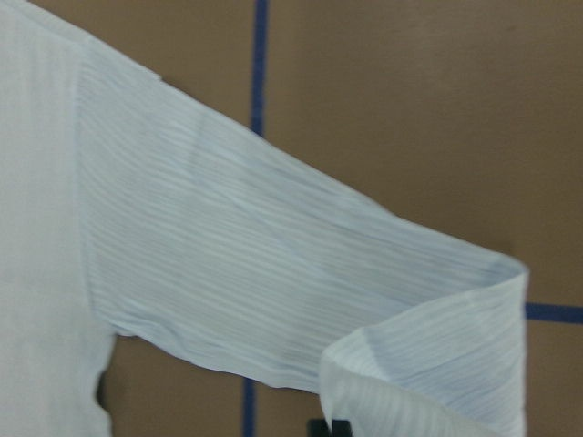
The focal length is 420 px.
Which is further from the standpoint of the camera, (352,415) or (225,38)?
(225,38)

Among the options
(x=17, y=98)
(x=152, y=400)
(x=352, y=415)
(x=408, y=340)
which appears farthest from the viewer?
(x=17, y=98)

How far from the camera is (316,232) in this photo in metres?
0.273

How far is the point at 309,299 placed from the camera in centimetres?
27.5

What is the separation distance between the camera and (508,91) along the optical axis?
9.73 inches

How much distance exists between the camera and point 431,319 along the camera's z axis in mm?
226

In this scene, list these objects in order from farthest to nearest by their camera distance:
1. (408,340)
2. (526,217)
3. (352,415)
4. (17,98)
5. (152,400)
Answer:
1. (17,98)
2. (152,400)
3. (526,217)
4. (408,340)
5. (352,415)

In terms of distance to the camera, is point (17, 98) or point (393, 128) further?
point (17, 98)

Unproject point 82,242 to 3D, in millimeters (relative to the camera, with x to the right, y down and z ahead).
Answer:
(-150, 18, 300)

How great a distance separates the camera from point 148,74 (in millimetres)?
305

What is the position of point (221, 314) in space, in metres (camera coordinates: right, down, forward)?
(-0.049, 0.067, 0.290)

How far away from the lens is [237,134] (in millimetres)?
289

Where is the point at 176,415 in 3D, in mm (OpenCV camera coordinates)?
(-82, 141, 298)

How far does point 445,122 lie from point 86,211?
0.251m

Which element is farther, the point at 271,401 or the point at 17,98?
the point at 17,98

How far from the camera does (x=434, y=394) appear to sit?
0.227 metres

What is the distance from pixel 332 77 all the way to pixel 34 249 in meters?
0.255

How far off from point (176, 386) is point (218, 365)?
0.120 feet

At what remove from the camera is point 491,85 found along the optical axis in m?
0.250

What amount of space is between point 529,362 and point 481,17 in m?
0.205

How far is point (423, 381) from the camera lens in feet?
0.739

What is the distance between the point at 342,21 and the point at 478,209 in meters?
0.147

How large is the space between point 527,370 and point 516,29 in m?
0.199
